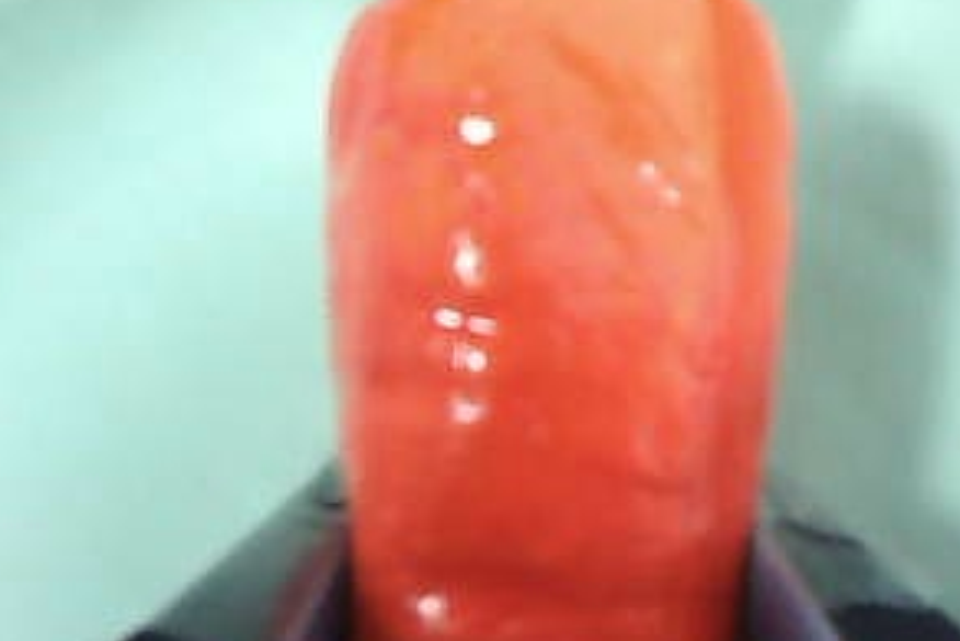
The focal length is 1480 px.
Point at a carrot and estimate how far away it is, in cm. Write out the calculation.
Location: (557, 412)
Edges: (343, 463), (761, 463)
Size in pixels = 761 - 343 = 418 px
True size ≈ 3.1 cm
Depth = focal length × true size / size in pixels = 1480 × 3.1 / 418 = 11.0 cm
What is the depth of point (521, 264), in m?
0.104
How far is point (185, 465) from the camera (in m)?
0.165
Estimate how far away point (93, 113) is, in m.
0.190
